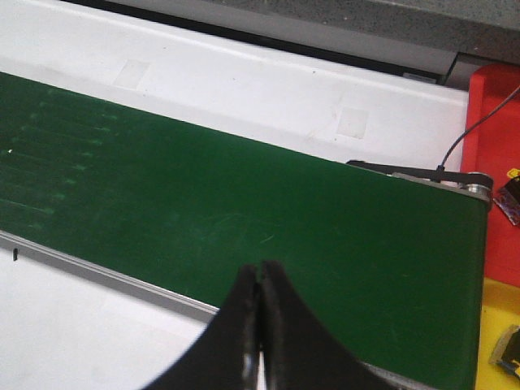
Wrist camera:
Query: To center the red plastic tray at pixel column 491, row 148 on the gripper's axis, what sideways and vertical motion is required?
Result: It's 23.9 centimeters to the right and 4.0 centimeters down.
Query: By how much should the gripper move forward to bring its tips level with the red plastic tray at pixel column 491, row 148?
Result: Approximately 31.2 centimeters.
